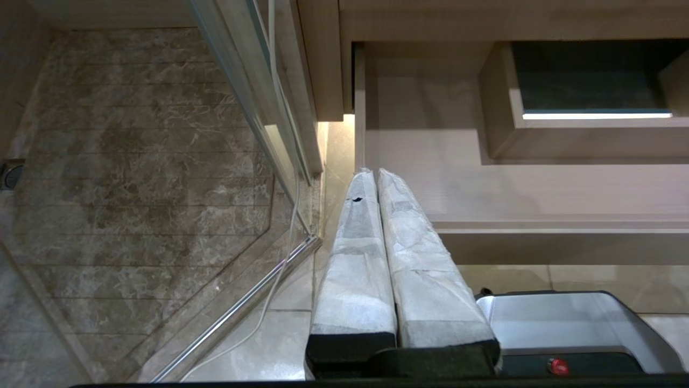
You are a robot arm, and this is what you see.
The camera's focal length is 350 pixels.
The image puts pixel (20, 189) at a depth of 86 centimeters.
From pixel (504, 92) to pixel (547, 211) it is 22 centimeters.
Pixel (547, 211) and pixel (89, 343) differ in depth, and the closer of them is pixel (547, 211).
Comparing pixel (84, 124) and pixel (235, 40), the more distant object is pixel (84, 124).
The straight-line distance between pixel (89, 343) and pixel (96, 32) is 86 centimeters.
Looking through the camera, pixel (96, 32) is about 101 centimeters away.
